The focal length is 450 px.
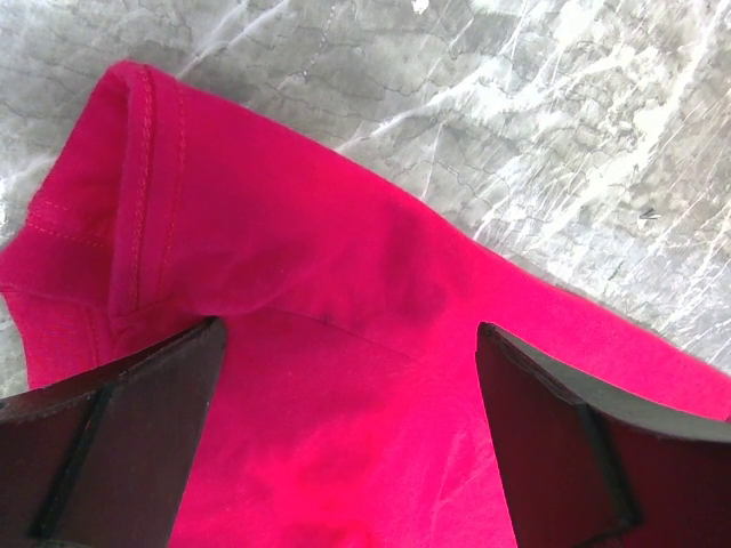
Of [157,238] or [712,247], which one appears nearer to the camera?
[157,238]

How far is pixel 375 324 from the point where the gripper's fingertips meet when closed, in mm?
31

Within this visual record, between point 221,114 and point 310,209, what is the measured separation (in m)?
0.038

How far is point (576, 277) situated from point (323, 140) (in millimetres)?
161

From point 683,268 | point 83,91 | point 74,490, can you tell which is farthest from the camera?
point 683,268

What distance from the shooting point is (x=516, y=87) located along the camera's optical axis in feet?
0.549

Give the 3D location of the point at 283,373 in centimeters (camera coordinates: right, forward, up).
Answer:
(-3.0, 16.7, -3.6)

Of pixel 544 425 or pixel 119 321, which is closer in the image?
pixel 544 425

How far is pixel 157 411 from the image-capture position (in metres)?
0.105

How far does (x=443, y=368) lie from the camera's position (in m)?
0.205

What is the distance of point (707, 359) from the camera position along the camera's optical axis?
1.184 ft

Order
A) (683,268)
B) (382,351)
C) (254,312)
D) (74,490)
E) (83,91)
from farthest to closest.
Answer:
(683,268)
(382,351)
(254,312)
(83,91)
(74,490)

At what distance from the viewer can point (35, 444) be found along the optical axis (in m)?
0.067

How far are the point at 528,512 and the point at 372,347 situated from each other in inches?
3.63

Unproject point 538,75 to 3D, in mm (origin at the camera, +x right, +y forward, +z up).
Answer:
(67, 169, 77)

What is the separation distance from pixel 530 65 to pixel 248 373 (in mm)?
154

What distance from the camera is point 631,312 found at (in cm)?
27.4

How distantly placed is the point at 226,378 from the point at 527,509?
0.340ft

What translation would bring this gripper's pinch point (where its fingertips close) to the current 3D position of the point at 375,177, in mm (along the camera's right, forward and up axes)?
(10, 3, 52)

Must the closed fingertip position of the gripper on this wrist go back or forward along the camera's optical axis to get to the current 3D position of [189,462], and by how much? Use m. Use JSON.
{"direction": "back", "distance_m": 0.024}

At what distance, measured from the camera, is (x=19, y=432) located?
0.209 feet

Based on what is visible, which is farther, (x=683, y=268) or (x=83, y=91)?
(x=683, y=268)

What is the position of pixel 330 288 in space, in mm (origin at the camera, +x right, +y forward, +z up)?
(-12, 161, -4)

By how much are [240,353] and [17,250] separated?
0.071m

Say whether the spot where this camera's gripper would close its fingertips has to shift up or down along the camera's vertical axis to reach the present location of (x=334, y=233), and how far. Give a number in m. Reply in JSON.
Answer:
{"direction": "up", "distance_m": 0.032}

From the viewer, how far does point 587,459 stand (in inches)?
2.90

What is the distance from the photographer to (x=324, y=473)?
0.190 meters
